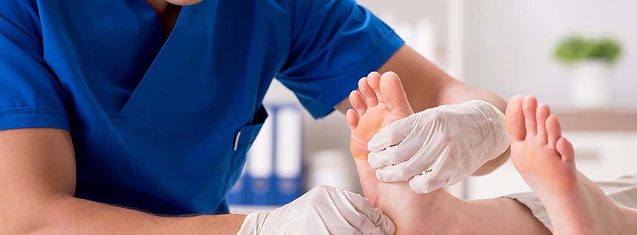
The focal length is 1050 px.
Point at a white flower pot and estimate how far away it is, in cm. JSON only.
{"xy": [590, 85], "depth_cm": 296.7}
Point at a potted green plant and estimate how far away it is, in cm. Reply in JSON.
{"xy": [588, 67], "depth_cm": 295.6}
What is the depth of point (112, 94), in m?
1.646
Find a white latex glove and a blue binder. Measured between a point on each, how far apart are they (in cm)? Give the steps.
White latex glove: pixel (439, 145), depth ≈ 148.4 cm
Blue binder: pixel (273, 161), depth ≈ 290.9 cm
Offset across the image ≈ 30.7 cm
Depth offset = 290.9 − 148.4 = 142.5 cm
Straight-line distance = √(offset across the image² + depth offset²) = √(30.7² + 142.5²) = 145.8 cm
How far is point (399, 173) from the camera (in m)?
1.506
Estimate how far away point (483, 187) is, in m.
2.771
